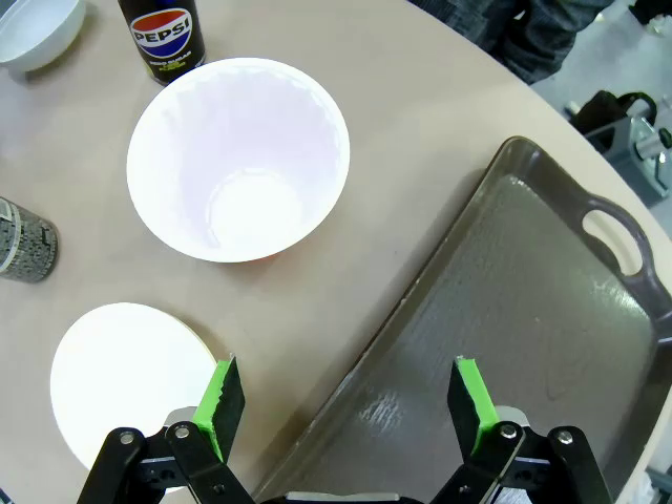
* **measured depth of the surface at (86, 324) (inches):** 7.1
* **closer one (the surface at (235, 216), the surface at (273, 83)):** surface at (273, 83)
* **the surface at (456, 236) range from camera (inches):** 10.3
* **the surface at (651, 392) depth estimate (inches):** 10.4
